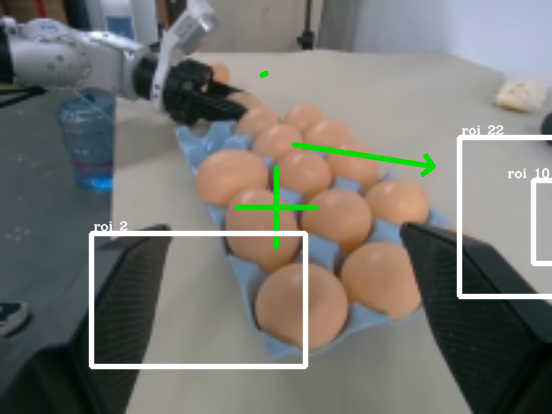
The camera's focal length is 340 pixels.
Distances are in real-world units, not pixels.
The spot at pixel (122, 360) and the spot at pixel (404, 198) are 19.0 cm apart.
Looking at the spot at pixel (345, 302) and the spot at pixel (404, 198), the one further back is the spot at pixel (404, 198).
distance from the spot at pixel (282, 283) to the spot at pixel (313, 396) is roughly 5.6 cm
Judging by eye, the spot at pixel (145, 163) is 32.0 cm from the camera.
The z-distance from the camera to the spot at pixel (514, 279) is 6.6 cm.
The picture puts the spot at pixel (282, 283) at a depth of 15.9 cm.
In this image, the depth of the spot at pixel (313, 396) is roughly 15.9 cm.
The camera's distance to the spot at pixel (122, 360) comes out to 6.9 cm.
